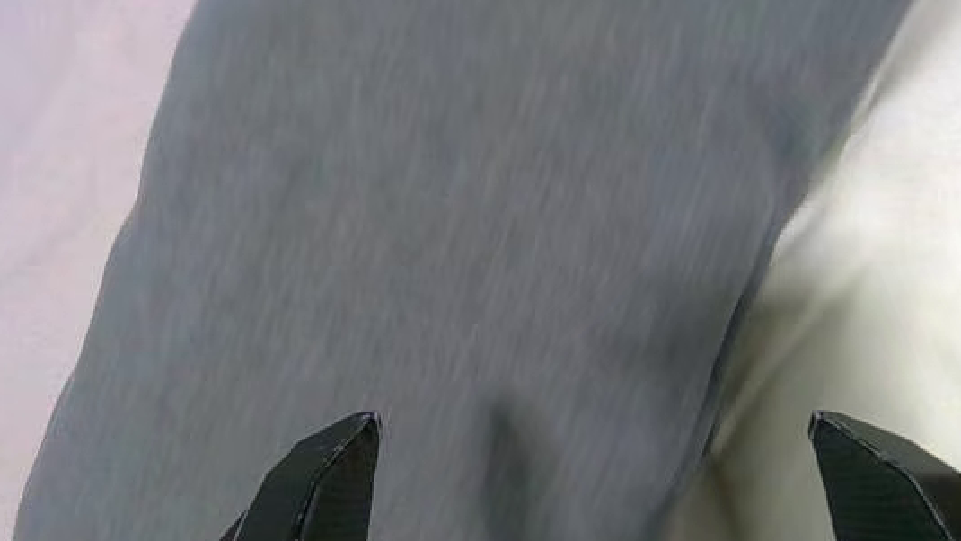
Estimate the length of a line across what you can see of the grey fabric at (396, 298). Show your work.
Physical size ≈ 16.6 cm
Opposite edges: (137, 205), (712, 412)
Size in pixels = √((712 - 137)² + (412 - 205)²) = 611 px
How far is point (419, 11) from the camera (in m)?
0.183
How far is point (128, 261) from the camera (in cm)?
20.1
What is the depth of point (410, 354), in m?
0.167
